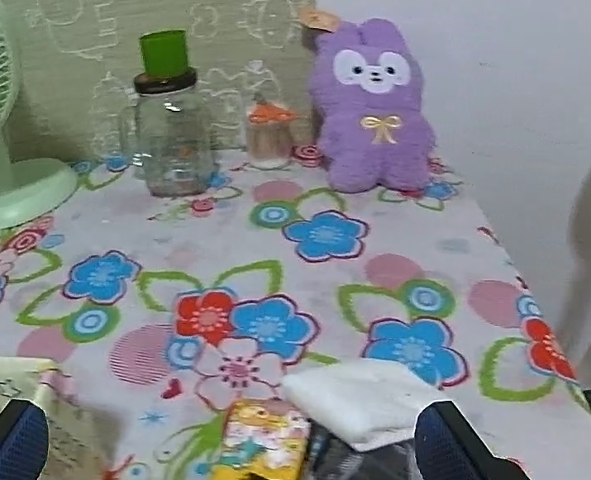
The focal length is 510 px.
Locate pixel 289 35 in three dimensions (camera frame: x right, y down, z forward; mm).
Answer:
(-2, -269, 632)

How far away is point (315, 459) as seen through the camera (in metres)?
0.274

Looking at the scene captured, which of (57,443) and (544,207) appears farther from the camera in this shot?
(544,207)

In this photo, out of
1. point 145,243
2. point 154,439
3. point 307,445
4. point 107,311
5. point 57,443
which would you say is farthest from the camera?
point 145,243

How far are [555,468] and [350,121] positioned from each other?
1.360 feet

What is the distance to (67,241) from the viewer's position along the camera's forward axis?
0.511 m

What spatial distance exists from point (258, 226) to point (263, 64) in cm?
25.4

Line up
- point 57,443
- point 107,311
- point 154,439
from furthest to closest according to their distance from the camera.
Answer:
point 107,311 > point 154,439 > point 57,443

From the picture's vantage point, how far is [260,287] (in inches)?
17.32

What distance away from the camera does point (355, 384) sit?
283mm

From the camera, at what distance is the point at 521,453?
288mm

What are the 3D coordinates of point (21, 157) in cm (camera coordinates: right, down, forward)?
(-41.3, -13.2, 69.2)

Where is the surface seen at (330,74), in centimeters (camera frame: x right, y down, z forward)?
(4.4, -19.5, 58.1)

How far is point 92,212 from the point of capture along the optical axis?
22.21 inches

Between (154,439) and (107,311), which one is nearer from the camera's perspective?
(154,439)

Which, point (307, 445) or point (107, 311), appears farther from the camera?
point (107, 311)

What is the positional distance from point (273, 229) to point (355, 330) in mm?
167

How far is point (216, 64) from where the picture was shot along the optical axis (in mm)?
648

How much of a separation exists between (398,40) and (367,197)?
21.3cm

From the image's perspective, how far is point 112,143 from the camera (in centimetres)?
69.4

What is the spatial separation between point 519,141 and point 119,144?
0.599 metres

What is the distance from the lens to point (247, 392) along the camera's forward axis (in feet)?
1.114

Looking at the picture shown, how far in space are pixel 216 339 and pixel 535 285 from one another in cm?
70.3
